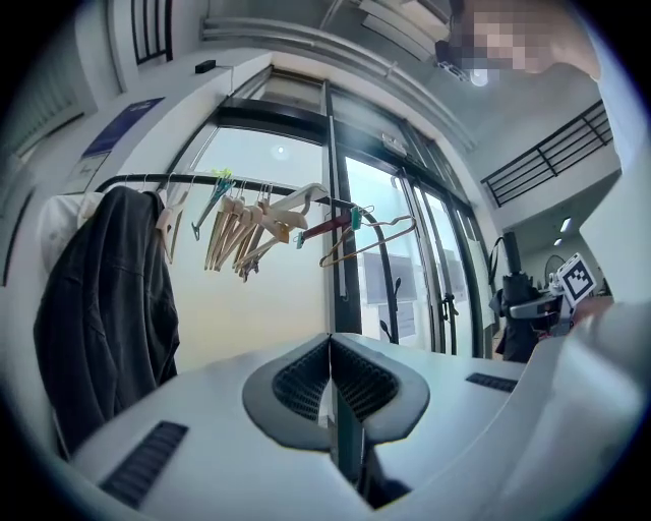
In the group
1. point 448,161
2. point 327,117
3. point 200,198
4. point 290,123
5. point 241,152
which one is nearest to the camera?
point 200,198

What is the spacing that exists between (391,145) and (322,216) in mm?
1168

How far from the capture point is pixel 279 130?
954 millimetres

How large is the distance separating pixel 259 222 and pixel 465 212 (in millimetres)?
2813

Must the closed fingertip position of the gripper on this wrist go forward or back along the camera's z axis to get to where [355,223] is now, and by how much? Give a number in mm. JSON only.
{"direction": "forward", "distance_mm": 252}

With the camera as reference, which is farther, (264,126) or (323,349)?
(264,126)

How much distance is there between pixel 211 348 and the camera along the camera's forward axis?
485 mm

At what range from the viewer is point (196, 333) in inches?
18.87

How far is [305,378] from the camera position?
7.6cm

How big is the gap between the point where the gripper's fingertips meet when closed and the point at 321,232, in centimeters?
36.7

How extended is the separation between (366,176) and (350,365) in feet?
4.240

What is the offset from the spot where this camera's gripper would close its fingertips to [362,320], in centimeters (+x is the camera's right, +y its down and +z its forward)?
(17.3, 25.8, 63.5)

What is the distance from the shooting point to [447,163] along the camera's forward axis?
228.1 centimetres

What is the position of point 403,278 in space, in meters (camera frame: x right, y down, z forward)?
(0.490, 0.122, 0.925)

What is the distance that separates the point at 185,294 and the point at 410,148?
10.391 ft

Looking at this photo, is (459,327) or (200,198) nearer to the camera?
(200,198)

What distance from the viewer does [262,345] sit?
22.37 inches

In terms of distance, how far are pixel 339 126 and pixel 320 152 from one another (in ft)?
1.115

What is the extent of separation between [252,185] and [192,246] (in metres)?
0.469

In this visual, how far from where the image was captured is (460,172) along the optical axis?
6.818 ft

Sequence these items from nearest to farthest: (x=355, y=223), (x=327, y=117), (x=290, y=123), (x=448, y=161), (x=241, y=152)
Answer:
(x=355, y=223)
(x=241, y=152)
(x=290, y=123)
(x=327, y=117)
(x=448, y=161)

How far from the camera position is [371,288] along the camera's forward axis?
814 millimetres

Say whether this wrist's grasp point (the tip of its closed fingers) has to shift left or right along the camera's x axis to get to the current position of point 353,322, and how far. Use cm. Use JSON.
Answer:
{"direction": "right", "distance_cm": 11.9}

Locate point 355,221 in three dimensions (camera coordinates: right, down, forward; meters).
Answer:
(0.069, -0.093, 0.363)

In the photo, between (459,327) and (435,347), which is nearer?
(435,347)

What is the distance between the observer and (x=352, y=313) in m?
0.715

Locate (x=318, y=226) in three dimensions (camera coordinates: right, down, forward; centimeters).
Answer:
(-2.5, -9.9, 45.1)
